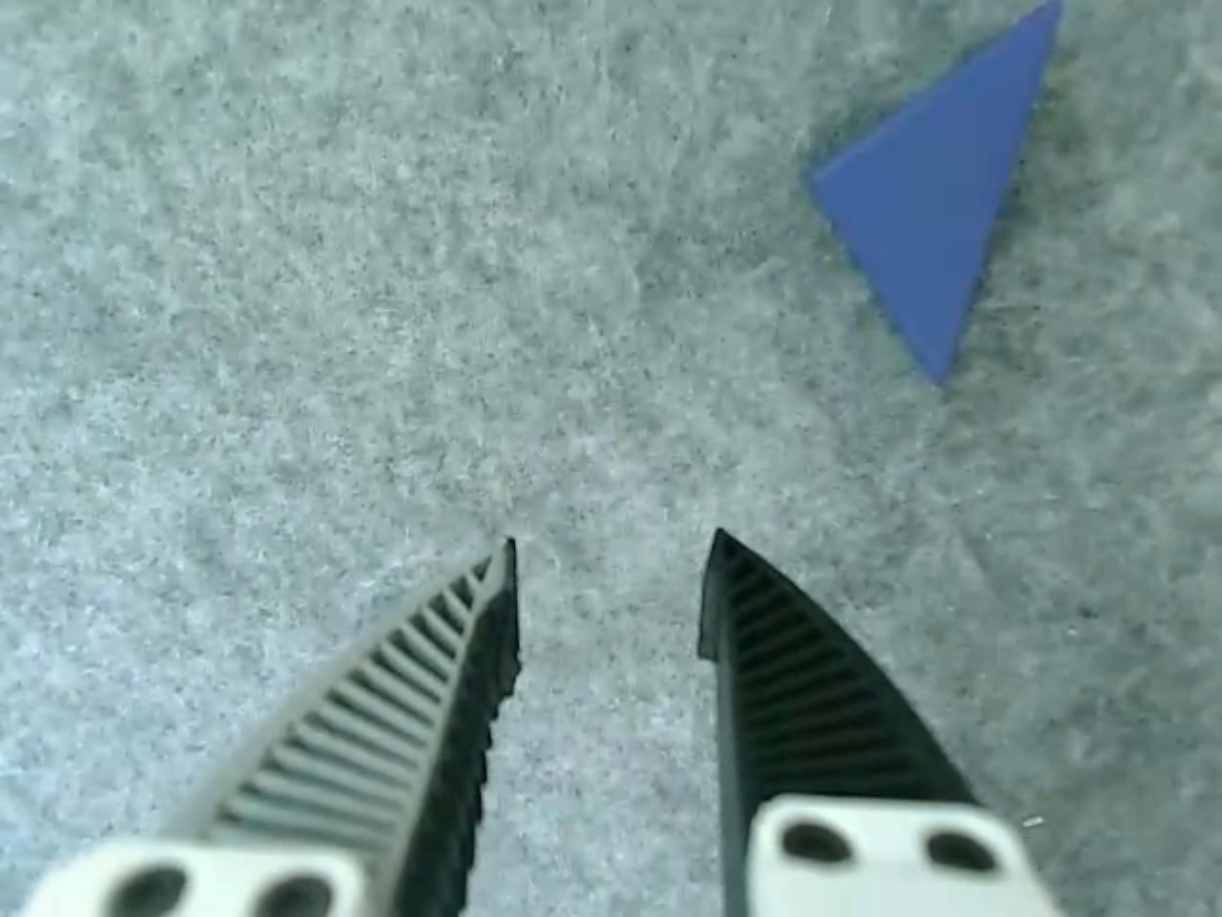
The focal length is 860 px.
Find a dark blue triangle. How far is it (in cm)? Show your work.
Pixel: (913, 195)
Endpoints: (855, 145), (1004, 192)
Size in the image = √((1004 − 855)² + (192 − 145)²) = 156 px
Actual size ≈ 2.8 cm
Distance = focal length × actual size ÷ size in the image = 860 × 2.8 ÷ 156 = 15.4 cm
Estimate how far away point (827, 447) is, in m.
0.178
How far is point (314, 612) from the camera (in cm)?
19.2
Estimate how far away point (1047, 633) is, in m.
0.188
